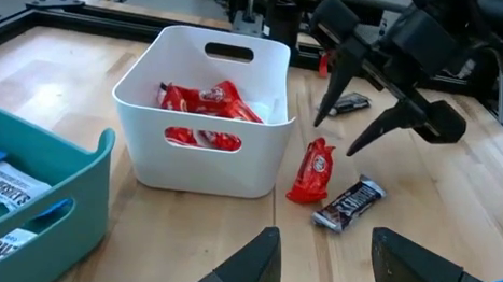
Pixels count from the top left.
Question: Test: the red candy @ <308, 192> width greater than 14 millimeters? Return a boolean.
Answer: true

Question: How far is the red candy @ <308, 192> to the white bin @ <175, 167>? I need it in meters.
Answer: About 0.115 meters apart.

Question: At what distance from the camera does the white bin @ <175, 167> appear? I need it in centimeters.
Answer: Depth: 27.8 centimeters.

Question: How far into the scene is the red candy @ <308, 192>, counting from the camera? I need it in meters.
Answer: It's about 0.313 meters away.

